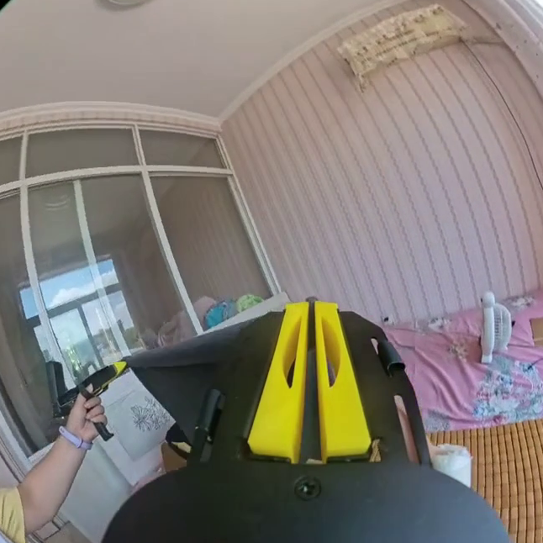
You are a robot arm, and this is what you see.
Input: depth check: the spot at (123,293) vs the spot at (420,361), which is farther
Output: spot at (123,293)
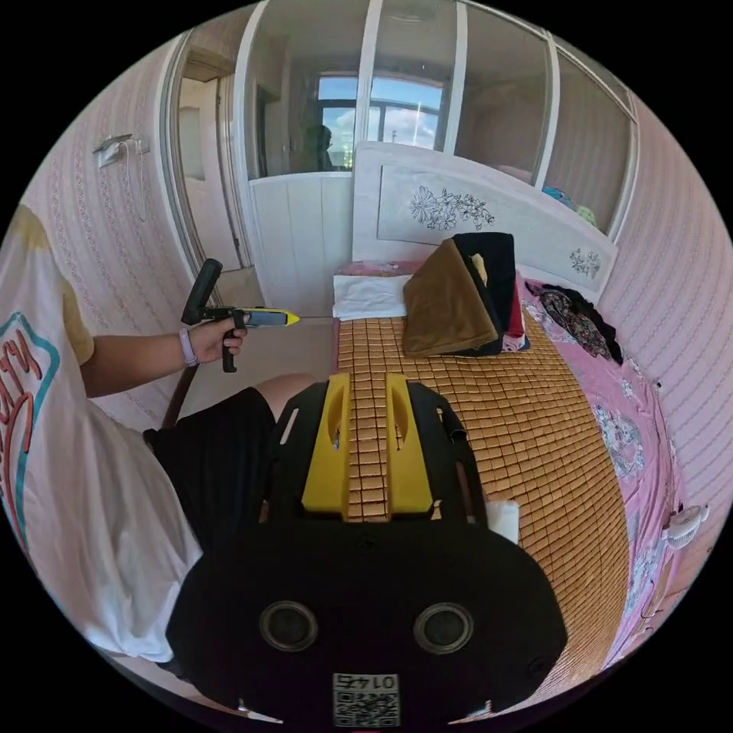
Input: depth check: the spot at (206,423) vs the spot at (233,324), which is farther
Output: spot at (233,324)
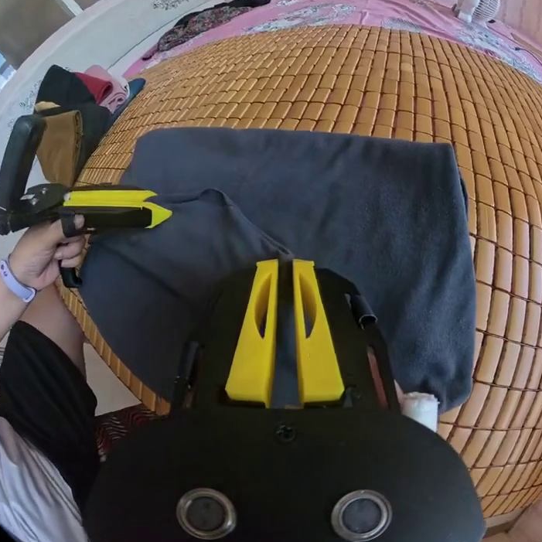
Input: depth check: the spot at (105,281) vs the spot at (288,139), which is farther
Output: spot at (105,281)
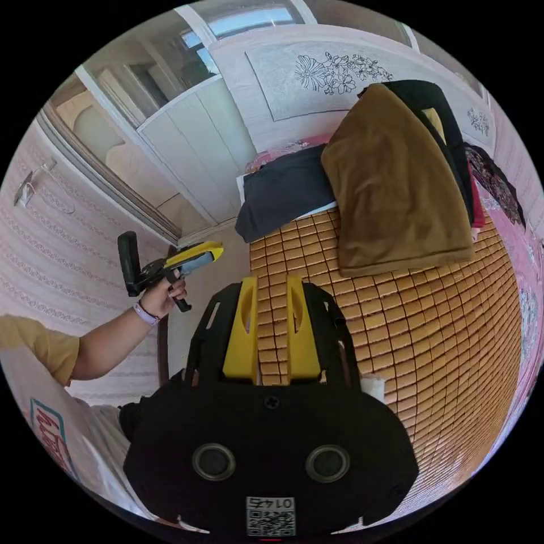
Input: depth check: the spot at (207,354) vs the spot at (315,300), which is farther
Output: spot at (315,300)
